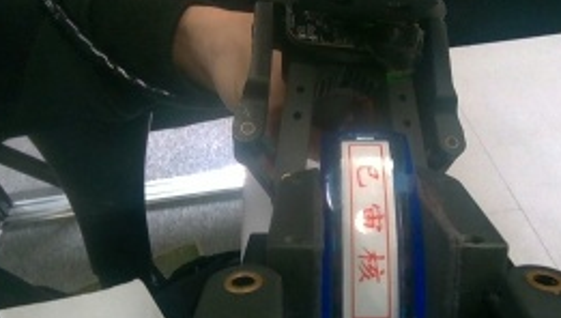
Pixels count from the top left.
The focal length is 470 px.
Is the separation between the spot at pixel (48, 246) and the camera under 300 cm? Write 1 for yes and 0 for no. 1
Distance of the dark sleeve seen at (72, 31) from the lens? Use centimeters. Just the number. 27.8
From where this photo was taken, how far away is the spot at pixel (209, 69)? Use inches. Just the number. 9.8
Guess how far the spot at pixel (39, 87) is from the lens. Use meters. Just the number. 0.298
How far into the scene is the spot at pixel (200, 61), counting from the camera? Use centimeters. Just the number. 25.2
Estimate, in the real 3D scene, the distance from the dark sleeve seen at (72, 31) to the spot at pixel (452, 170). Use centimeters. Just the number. 27.5
